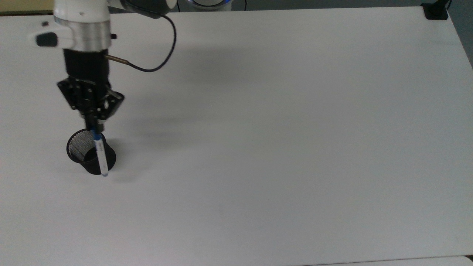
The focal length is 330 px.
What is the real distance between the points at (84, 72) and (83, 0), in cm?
12.0
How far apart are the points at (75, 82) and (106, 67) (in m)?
0.07
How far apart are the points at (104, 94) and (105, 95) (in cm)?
1.8
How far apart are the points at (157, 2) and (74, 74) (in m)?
0.19
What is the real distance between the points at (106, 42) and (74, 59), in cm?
6.0
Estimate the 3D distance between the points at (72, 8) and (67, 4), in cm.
0.9
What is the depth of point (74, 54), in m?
0.56
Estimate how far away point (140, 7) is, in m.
0.58
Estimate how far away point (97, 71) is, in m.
0.58
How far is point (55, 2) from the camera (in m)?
0.52
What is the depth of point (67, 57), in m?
0.56
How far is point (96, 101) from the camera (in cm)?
61.9
